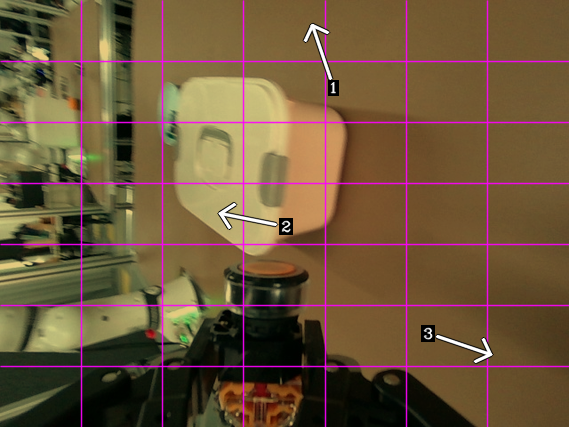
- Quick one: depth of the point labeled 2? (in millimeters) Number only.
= 539
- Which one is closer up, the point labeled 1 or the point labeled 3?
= point labeled 3
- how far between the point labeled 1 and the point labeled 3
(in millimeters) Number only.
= 532
